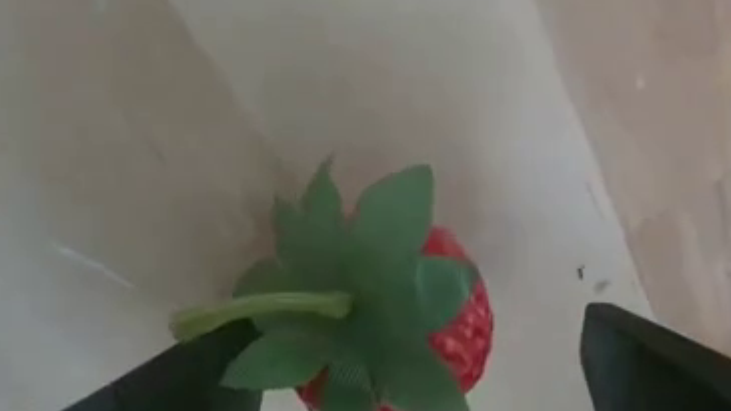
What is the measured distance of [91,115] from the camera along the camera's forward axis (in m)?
0.088

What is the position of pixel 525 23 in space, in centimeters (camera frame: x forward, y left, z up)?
(9.9, -2.4, 2.7)

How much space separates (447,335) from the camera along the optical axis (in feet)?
0.299

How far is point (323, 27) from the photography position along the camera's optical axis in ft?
0.299

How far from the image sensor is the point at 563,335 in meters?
0.130

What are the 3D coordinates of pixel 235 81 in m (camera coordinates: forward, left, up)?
(0.091, 0.018, 0.017)

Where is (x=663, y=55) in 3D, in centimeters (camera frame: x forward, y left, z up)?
(10.7, -4.9, 2.5)

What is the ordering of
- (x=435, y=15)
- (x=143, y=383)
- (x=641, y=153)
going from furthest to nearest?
(x=641, y=153)
(x=435, y=15)
(x=143, y=383)

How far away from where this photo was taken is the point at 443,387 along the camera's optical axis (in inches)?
3.40

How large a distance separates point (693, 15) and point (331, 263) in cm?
7.2

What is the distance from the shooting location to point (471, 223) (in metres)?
0.112

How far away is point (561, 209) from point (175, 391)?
0.242 ft

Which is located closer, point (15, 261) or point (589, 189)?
point (15, 261)

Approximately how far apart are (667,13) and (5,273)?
0.109 meters

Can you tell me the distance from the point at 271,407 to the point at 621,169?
0.076 m

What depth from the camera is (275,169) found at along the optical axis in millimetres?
98

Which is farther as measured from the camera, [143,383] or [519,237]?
[519,237]

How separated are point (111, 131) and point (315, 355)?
0.136 feet

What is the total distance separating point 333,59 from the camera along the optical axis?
0.306 feet

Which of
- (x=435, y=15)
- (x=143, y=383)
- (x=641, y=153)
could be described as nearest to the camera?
(x=143, y=383)

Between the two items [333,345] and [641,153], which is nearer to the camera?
[333,345]

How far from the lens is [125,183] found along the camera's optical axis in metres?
0.093

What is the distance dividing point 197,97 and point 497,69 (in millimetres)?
45
